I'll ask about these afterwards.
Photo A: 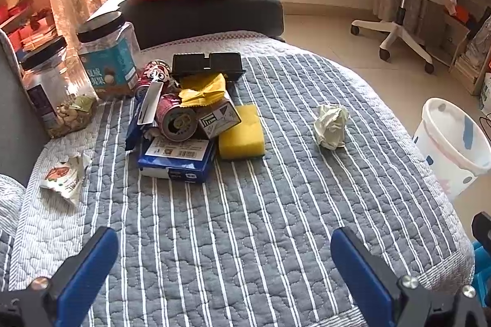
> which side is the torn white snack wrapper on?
Left.
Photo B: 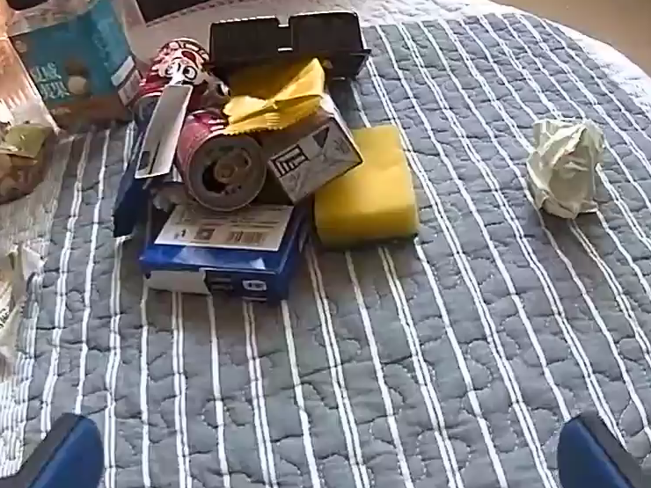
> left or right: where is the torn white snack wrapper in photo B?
Right.
